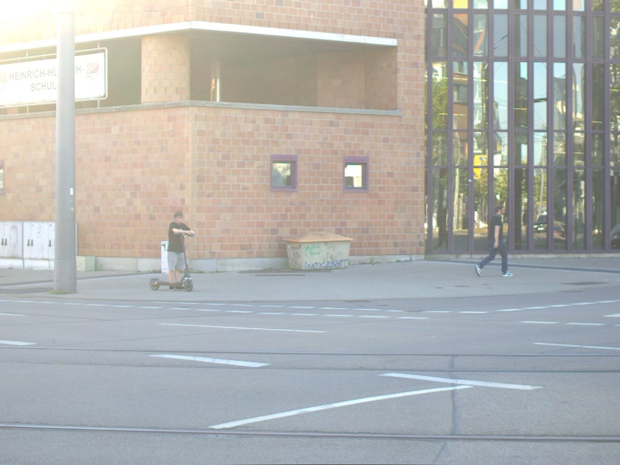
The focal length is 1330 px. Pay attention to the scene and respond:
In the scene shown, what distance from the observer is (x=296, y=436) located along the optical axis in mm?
9090

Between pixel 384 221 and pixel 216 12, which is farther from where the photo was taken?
pixel 384 221

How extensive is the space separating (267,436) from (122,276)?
24293 mm

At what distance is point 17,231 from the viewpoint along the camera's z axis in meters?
39.4

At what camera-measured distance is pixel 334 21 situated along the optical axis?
3705 cm

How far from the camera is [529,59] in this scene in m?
39.8

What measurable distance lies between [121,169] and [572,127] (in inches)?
533

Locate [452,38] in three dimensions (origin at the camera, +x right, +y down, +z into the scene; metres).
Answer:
(4.26, -5.77, 39.70)

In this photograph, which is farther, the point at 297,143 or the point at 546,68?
the point at 546,68

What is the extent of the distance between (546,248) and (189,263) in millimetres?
14733

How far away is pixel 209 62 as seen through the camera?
4325cm

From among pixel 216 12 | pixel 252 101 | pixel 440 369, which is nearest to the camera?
pixel 440 369

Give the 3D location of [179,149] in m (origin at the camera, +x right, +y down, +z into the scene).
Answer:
(-3.48, -2.19, 35.51)

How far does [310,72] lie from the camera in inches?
1609

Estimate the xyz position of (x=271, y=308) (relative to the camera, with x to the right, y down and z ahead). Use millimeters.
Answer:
(-650, 1282, 22506)

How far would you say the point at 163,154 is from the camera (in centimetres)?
3591

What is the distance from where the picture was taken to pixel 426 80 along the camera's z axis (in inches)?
1529

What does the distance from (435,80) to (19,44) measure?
12.5 meters

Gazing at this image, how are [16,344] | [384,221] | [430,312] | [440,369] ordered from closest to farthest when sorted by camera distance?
1. [440,369]
2. [16,344]
3. [430,312]
4. [384,221]

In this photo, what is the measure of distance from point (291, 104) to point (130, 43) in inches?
208

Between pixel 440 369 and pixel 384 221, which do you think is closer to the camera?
pixel 440 369

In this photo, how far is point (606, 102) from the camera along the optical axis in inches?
1584

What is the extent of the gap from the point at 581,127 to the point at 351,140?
7.47 metres
